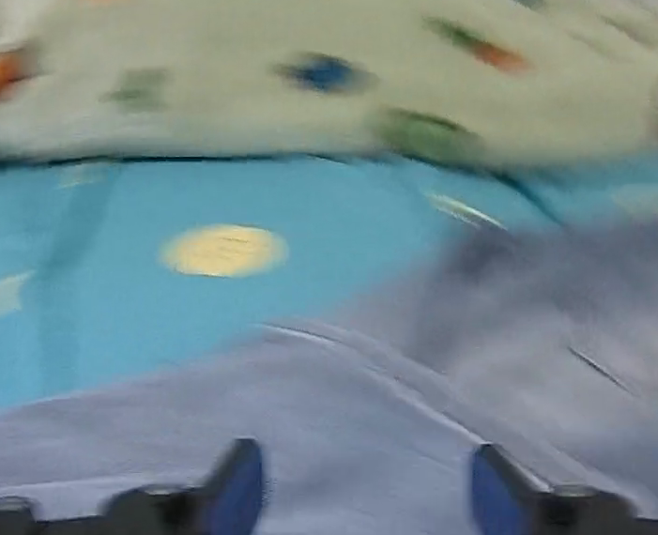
**Pick the farther one: the spot at (283, 257) or the spot at (54, 84).**
The spot at (54, 84)

**Could you estimate how much farther the spot at (65, 208) is from the camera than the spot at (585, 420)? A rough figure will do.**
0.25 meters

**What's the camera's distance to the spot at (523, 69)? A rough figure will do.**
0.60 meters

**Quick one: depth of the spot at (177, 86)? A rough figure will do.**
0.57 meters

**how far away is the spot at (542, 345) from the camera in this shot
A rough figure will do.**
0.32 meters

**How far is the spot at (585, 420) from the spot at (65, 208)? A rough figure will do.**
0.41 meters

